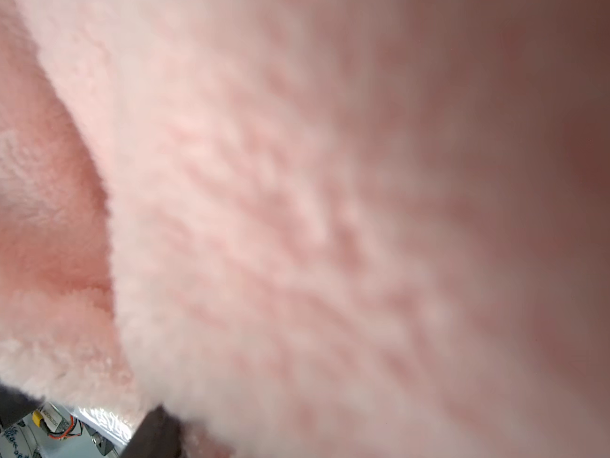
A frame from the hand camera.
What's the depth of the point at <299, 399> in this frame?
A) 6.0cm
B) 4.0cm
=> A
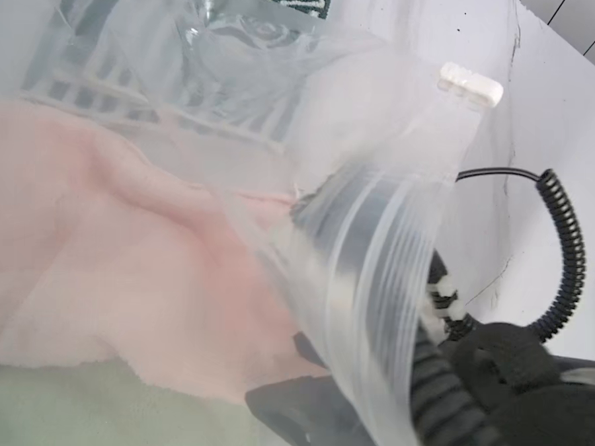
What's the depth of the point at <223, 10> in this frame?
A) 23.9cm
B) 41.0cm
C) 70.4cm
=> B
